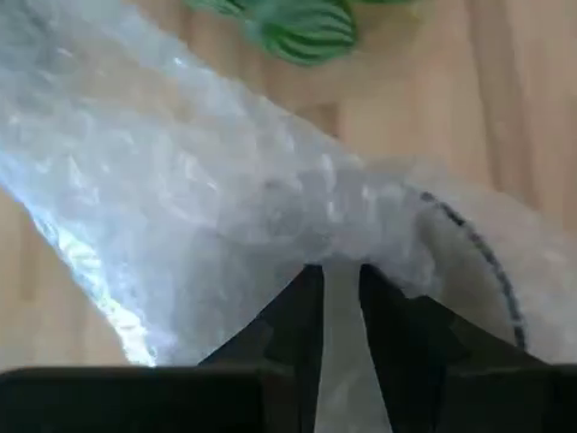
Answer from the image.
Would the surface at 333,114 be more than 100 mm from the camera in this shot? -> Yes
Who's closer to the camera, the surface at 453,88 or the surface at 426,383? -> The surface at 426,383
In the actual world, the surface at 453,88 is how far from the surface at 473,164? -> 39 mm
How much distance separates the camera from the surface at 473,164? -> 176 mm
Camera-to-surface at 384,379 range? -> 87 mm
